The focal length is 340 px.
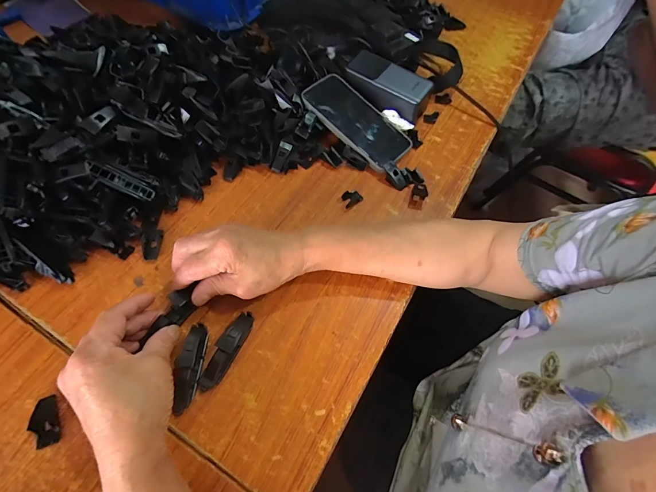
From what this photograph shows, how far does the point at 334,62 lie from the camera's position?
0.54 m

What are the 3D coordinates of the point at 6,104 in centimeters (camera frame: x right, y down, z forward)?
(-33.1, -14.6, 34.8)

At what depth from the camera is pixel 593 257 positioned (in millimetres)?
245

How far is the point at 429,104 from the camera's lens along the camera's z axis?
55.5 cm

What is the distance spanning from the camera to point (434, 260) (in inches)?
14.01

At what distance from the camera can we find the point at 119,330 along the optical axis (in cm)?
28.8

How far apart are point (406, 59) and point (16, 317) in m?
0.63

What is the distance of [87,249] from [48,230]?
0.136 feet

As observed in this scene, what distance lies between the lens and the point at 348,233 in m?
0.36

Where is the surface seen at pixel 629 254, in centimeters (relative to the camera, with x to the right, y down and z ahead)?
(19.8, 0.5, 22.2)

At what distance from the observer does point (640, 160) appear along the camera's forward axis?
33.21 inches

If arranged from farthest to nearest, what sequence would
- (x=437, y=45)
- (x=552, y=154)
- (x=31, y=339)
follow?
(x=552, y=154)
(x=437, y=45)
(x=31, y=339)

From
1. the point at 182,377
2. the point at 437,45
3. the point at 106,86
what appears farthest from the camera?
the point at 437,45

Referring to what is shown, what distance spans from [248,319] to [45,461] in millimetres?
205

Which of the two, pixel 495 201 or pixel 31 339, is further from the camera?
pixel 495 201

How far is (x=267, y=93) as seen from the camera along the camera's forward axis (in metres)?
0.46

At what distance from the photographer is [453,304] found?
19.39 inches

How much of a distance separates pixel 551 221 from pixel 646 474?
20.5 centimetres

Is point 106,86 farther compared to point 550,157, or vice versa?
point 550,157

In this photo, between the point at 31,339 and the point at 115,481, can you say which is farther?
the point at 31,339

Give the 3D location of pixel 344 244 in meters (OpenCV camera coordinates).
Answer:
(0.017, -0.001, 0.350)

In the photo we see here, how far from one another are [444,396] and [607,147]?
804 mm

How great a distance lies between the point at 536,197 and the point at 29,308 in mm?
1198
